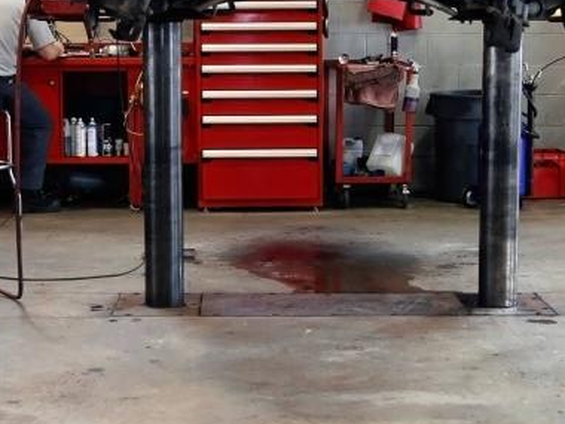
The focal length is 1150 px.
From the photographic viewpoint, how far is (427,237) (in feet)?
19.1

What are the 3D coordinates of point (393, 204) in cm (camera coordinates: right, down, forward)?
(68, -5, 706)

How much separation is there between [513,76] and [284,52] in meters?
2.93

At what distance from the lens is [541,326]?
12.5 ft

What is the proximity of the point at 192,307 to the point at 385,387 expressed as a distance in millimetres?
1161

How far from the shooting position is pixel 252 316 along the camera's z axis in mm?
3951

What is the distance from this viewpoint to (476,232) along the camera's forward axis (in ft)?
19.5

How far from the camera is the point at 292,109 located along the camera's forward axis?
672 centimetres

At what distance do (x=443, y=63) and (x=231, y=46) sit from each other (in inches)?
66.0

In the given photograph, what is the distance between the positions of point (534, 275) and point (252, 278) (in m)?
1.16

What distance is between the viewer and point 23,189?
6712mm

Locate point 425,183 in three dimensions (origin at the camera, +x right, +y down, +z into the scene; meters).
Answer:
(0.95, -0.19, 7.62)

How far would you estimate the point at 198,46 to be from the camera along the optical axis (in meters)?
6.67

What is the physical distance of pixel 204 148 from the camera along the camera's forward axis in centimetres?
670

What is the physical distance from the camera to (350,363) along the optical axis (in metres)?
3.35

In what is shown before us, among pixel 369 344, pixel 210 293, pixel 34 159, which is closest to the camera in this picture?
pixel 369 344

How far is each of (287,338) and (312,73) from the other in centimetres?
326

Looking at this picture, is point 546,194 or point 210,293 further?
point 546,194

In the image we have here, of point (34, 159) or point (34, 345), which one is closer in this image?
point (34, 345)

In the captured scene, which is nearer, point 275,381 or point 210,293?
point 275,381

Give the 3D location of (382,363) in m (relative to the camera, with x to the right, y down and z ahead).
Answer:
(0.29, 0.44, 3.35)

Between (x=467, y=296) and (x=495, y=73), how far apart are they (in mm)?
848

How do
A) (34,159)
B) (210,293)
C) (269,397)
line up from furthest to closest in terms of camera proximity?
(34,159) → (210,293) → (269,397)
